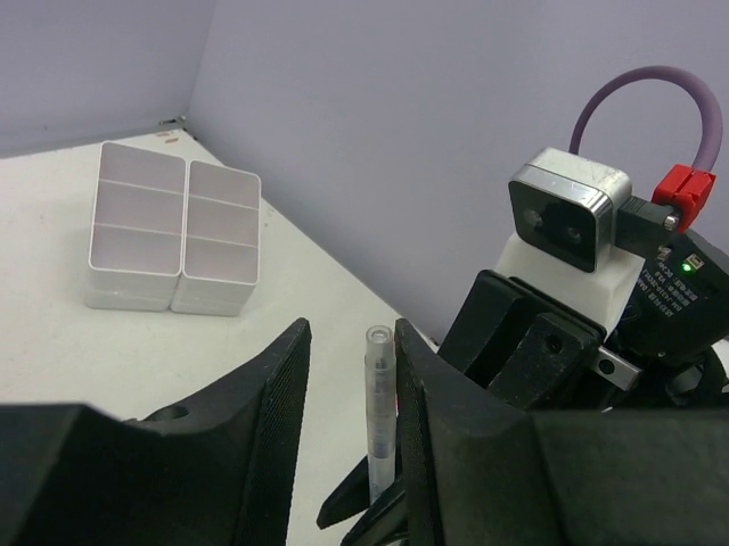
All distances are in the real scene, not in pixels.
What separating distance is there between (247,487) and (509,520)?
0.05 m

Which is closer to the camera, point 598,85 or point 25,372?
point 25,372

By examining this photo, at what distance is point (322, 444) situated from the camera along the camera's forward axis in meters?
0.54

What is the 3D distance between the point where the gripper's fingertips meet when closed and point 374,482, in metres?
0.06

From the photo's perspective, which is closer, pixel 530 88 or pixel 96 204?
pixel 96 204

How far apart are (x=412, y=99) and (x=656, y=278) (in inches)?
21.10

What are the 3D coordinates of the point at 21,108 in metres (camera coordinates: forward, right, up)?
(0.615, -0.491, 0.235)

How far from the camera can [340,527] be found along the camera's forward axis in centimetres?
48.2

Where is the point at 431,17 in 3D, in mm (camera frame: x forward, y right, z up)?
(620, 84, 365)

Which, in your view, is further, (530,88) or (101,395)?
(530,88)

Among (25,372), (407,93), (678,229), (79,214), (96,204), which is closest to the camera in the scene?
(678,229)

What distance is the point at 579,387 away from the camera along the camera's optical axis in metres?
0.19

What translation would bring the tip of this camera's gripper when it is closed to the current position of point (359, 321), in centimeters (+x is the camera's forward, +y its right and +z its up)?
(57.0, -1.2, -4.8)

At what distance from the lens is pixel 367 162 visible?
75.0 centimetres

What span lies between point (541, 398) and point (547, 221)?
0.231ft

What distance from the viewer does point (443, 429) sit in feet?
0.21

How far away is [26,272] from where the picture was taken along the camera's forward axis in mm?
505

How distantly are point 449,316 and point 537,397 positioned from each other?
2.069 ft

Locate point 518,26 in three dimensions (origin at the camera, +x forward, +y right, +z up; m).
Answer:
(0.575, 0.192, 0.327)

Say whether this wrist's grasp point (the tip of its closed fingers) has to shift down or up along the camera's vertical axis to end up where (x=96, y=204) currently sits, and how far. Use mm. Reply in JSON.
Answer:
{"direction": "up", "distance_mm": 105}

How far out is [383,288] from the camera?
2.732 feet

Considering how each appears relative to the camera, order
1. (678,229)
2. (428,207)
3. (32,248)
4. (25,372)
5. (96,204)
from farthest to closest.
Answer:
(428,207)
(32,248)
(96,204)
(25,372)
(678,229)

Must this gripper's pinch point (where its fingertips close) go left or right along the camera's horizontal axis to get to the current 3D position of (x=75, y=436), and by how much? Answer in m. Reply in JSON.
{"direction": "left", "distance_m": 0.017}

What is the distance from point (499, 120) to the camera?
2.064 feet

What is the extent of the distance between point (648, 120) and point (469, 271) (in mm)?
325

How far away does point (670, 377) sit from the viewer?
0.26 m
